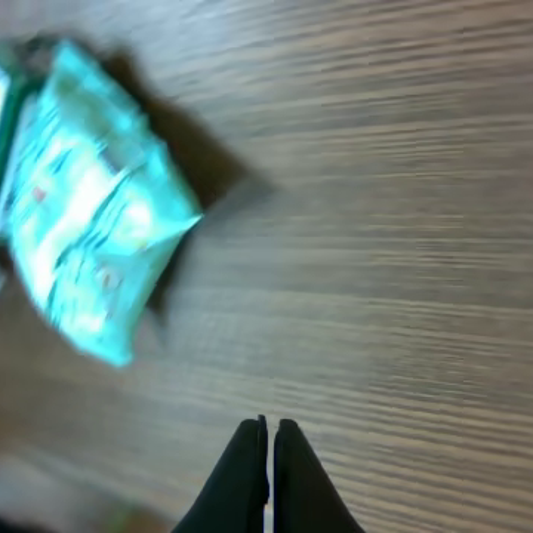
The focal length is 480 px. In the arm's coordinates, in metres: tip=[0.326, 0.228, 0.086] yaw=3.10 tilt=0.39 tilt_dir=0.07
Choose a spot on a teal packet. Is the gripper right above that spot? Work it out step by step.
Teal packet: at (89, 243)
Where the gripper would land: (374, 246)
Offset right in the image ≈ -0.107 m
Offset up in the image ≈ -0.005 m
Image right, in the arm's axes = (cos(yaw), sin(yaw)) = (cos(3.10), sin(3.10)) = (-0.999, 0.042)
Image up, in the arm's axes = (-sin(yaw), cos(yaw)) = (-0.042, -0.999)
Move = offset right × image right + offset up × image up = -0.107 × (-0.999, 0.042) + (-0.005) × (-0.042, -0.999) = (0.107, 0.001) m
Target = tip + move = (0.326, 0.228) + (0.107, 0.001) = (0.433, 0.229) m
Distance to move = √(0.107² + 0.001²) = 0.107 m
Lined up (within 0.02 m)? 0.107 ≥ 0.02, so no
